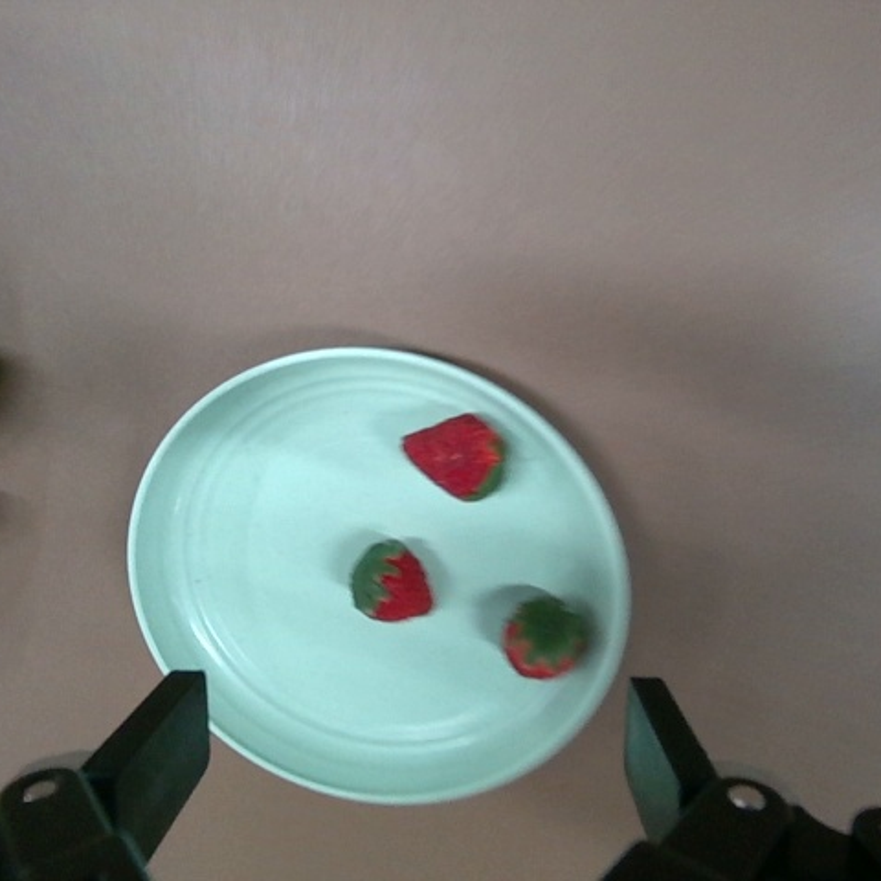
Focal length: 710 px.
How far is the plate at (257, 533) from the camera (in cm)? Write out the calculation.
Physical size ≈ 19.9 cm
Opposite edges: (219, 387), (541, 763)
Size in the image = √((541 - 219)² + (763 - 387)²) = 495 px
Depth = focal length · physical size / size in the image = 710 · 19.9 / 495 = 28.5 cm
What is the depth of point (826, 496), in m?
0.276
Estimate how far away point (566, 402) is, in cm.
27.6
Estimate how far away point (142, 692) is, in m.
0.338
